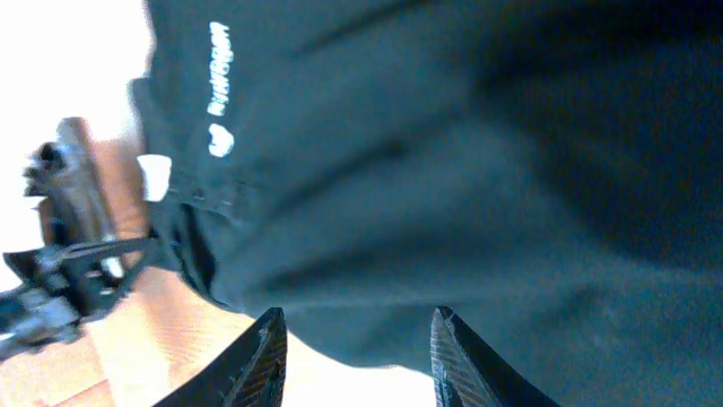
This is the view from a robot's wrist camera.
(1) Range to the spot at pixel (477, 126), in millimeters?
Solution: ~156 mm.
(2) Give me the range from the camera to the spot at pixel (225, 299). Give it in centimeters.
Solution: ~31.8 cm.
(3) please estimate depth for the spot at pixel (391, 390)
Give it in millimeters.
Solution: ~233 mm.
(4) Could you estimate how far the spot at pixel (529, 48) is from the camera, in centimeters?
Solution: ~14.1 cm.
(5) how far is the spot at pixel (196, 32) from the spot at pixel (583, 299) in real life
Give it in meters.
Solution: ~0.302 m.
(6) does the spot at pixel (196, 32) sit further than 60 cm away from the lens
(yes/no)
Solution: No.
